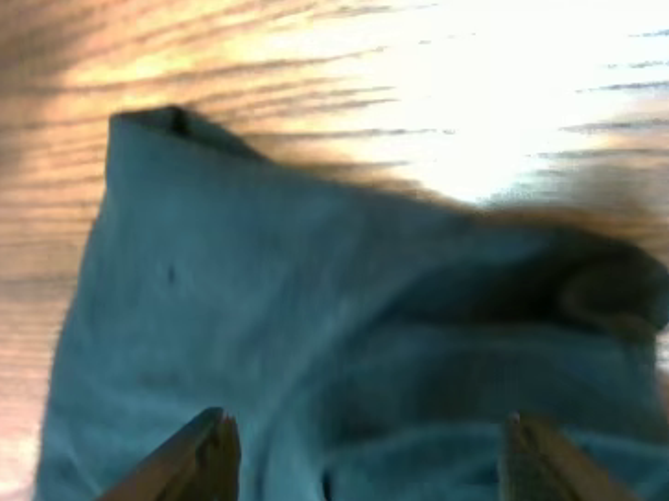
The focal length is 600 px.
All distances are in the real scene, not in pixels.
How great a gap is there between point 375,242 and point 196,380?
3.03 inches

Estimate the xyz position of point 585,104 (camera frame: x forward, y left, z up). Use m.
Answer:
(0.152, -0.066, 0.038)

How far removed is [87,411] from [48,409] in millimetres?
27

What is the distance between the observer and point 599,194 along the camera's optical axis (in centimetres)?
15.5

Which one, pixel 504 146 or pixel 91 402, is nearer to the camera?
pixel 504 146

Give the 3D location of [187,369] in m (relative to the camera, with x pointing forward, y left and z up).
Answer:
(0.198, 0.047, -0.038)

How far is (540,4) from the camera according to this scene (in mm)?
151

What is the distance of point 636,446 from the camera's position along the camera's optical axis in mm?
138

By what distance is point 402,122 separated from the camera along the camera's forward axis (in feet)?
0.562

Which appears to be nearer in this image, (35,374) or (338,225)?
(338,225)

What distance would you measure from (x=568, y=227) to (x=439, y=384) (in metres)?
0.055

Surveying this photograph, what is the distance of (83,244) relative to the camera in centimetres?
22.6

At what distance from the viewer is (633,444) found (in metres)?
0.138

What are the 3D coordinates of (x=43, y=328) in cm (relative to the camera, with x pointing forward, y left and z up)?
(24.3, 11.4, -3.1)

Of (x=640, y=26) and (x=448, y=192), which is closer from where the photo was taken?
(x=640, y=26)

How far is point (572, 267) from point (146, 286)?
0.132 meters

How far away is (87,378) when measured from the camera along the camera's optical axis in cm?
22.6

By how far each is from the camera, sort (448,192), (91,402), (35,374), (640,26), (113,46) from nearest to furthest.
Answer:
(640,26)
(448,192)
(113,46)
(91,402)
(35,374)

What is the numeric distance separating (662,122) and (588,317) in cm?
5.3

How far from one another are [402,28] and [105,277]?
13.0 cm

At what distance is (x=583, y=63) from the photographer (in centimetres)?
15.0

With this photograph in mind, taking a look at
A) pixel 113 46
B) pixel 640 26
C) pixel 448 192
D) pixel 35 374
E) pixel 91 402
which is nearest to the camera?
pixel 640 26

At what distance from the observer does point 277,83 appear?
7.23 inches
